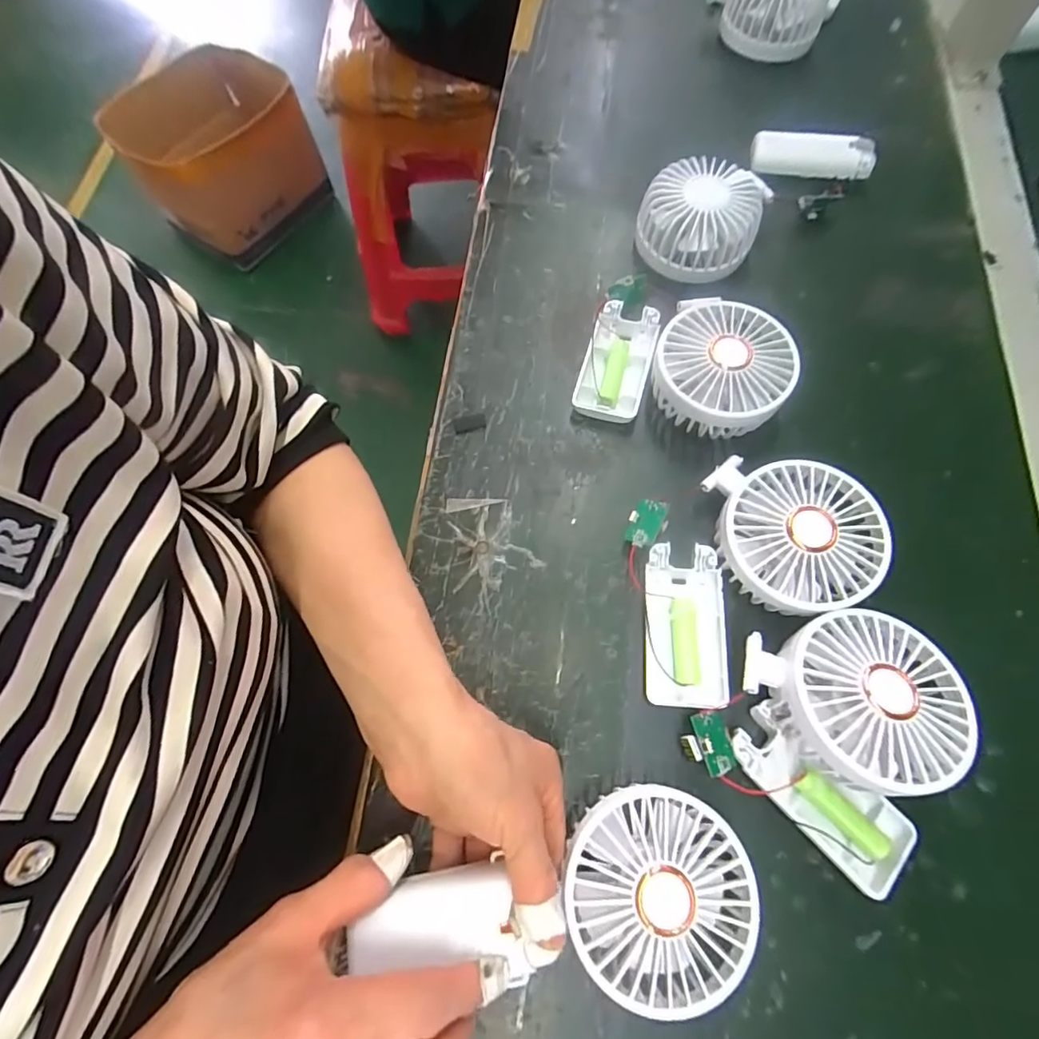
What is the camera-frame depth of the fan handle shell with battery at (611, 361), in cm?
37.5
